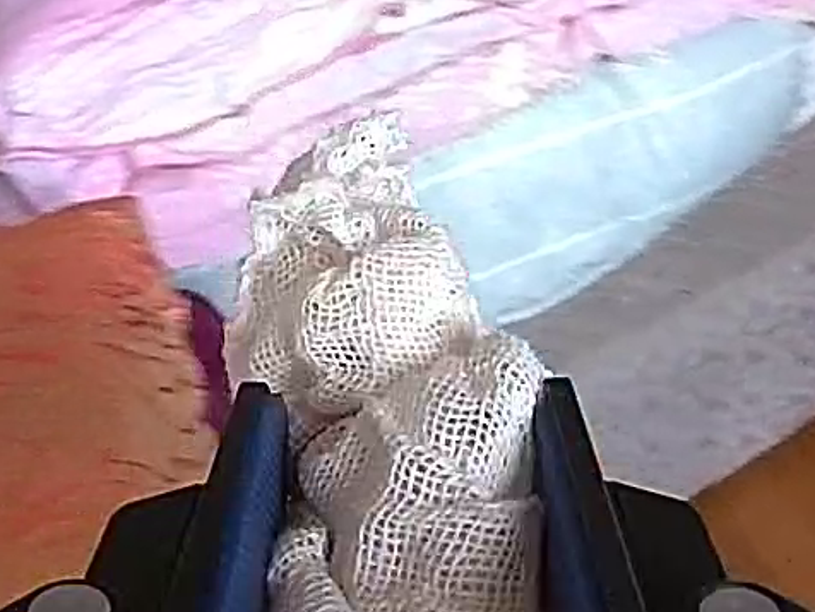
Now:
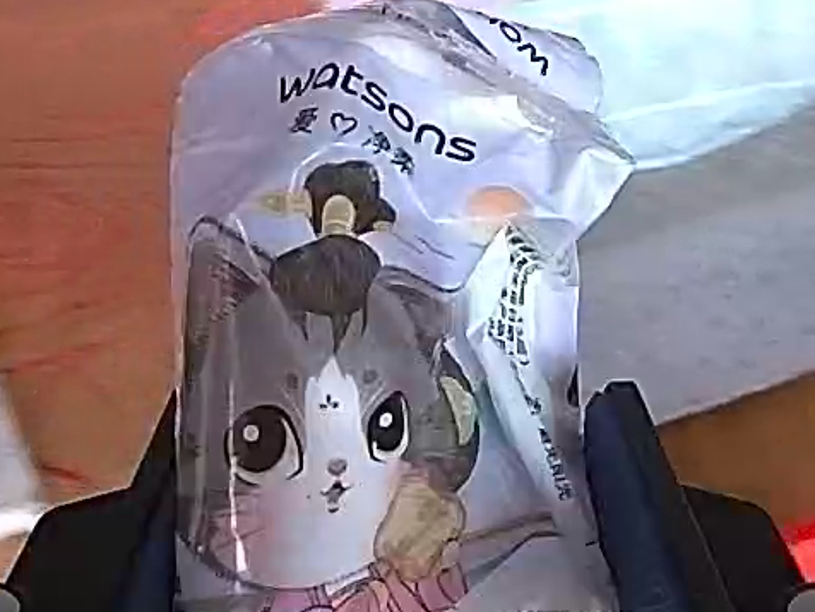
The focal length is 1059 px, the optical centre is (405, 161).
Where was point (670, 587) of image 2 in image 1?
on the gripper
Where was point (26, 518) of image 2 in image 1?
out of view
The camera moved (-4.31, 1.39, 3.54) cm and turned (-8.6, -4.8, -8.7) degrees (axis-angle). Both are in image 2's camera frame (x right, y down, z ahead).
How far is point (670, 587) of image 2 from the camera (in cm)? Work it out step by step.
In image 1: it moves with the camera, so can't triangulate
Estimated depth ~ 8.3 cm
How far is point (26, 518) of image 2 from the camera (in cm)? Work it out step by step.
In image 1: out of view, so can't triangulate
Estimated depth ~ 22.3 cm
